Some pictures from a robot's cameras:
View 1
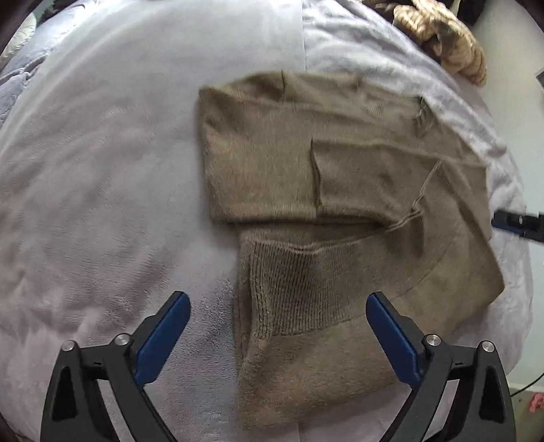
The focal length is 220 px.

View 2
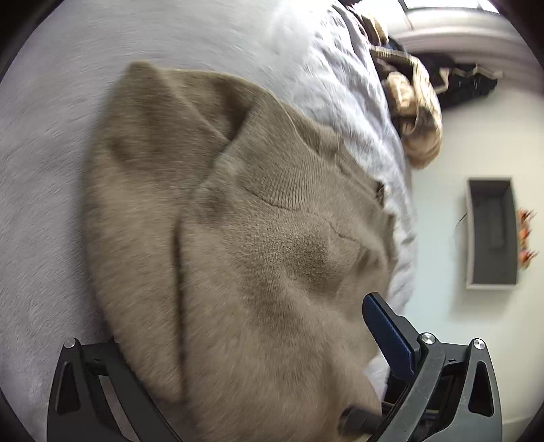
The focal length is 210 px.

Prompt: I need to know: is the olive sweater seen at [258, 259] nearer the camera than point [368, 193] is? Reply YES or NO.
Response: YES

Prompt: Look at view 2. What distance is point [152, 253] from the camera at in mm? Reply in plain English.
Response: Roughly 88 mm from the viewpoint.

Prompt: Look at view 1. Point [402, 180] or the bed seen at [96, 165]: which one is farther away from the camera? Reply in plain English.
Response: Point [402, 180] is deeper.

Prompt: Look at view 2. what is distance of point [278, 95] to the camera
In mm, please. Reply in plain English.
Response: Roughly 161 mm from the viewpoint.

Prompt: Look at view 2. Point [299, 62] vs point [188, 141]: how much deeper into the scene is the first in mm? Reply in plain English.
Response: Just about 82 mm.

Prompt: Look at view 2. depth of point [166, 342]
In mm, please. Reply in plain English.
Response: 82 mm or so.

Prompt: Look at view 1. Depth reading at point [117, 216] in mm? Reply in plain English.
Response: It's about 154 mm away.

